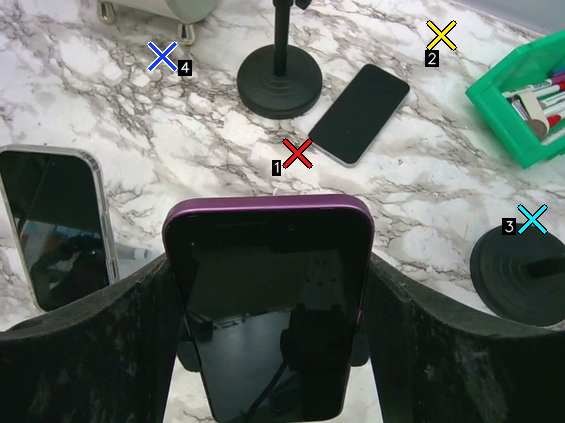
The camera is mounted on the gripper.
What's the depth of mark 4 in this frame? Estimated at 47.6 cm.
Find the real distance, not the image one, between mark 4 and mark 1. Straight line: 24.0 cm.
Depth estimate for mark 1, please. Depth: 42.7 cm.
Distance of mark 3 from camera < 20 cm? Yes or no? No
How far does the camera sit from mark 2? 49.1 cm, roughly.
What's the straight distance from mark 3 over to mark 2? ~28.6 cm
